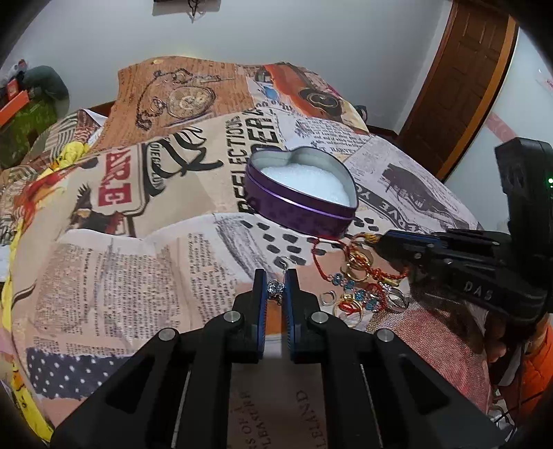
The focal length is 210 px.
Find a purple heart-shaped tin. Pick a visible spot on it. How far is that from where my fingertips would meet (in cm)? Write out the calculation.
Where the fingertips would meet: at (276, 278), depth ≈ 13.1 cm
Purple heart-shaped tin: at (302, 212), depth ≈ 16.0 cm
Ahead = object depth - fingertip depth = 16.0 - 13.1 = 2.9 cm
Right of the fingertips ≈ 1.9 cm
Down from the fingertips ≈ -4.2 cm
Distance = √(ahead² + right² + down²) = √(2.9² + 1.9² + (-4.2)²) = 5.4 cm
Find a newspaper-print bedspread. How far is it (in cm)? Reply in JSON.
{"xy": [142, 237], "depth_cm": 15.6}
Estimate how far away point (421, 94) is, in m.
1.45
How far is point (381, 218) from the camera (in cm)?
20.5
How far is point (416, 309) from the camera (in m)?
0.12
